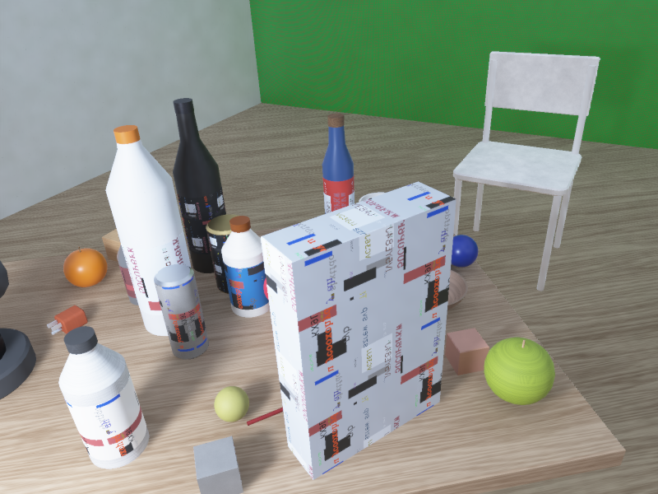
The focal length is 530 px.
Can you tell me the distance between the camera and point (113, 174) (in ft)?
2.29

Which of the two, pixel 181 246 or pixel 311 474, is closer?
pixel 311 474

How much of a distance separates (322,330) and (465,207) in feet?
8.23

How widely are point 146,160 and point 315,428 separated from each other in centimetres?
40.8

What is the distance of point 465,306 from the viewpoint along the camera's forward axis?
834 millimetres

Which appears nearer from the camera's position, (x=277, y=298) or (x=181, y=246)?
(x=277, y=298)

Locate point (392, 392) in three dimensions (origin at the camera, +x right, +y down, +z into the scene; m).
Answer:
(0.072, 0.165, 0.600)

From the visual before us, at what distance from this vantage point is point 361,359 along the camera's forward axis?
543 mm

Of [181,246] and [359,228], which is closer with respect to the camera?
[359,228]

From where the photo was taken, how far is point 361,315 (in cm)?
51.5

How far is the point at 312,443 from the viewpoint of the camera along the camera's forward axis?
554mm

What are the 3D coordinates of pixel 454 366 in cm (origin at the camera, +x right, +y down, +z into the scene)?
(16.9, 16.1, 71.2)

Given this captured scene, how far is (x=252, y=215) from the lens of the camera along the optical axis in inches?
114.50

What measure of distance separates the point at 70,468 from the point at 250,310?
12.68 inches

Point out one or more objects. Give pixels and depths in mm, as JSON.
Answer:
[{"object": "cube", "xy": [217, 468], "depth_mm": 552}, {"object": "bottle", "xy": [145, 221], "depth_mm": 709}]

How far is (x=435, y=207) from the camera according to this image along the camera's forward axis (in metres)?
0.51

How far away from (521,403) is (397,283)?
0.816ft

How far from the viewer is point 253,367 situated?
740 mm
